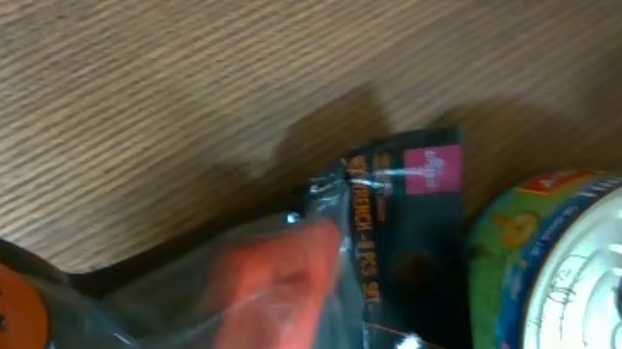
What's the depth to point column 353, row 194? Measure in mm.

142

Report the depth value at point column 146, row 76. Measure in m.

0.135

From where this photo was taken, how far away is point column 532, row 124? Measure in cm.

17.0

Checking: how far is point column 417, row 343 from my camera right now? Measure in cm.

14.7

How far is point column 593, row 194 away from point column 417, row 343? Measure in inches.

2.2

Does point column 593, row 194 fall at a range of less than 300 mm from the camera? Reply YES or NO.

YES

